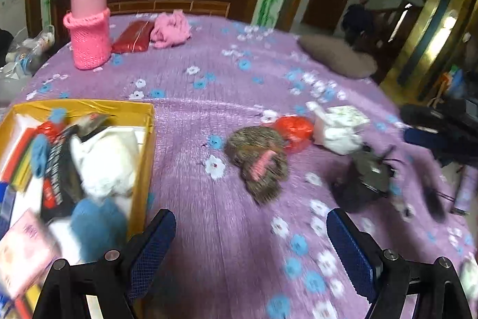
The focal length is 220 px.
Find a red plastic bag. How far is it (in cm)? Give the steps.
Position in the image: (295, 128)
Edge pixels: (287, 116), (305, 148)
Size in the image = √((305 - 287)² + (148 - 116)²) = 37 px
Real size ≈ 4.7 cm
Distance from the camera = focal length · real size / size in the image = 220 · 4.7 / 37 = 27.9 cm
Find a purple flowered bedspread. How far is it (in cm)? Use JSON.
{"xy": [252, 285], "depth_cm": 15.7}
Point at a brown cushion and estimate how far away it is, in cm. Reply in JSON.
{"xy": [327, 50], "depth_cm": 49.7}
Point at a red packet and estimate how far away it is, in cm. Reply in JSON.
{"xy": [135, 38], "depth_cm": 35.6}
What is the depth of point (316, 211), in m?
0.224
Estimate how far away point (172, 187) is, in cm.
19.8
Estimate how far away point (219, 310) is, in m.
0.137
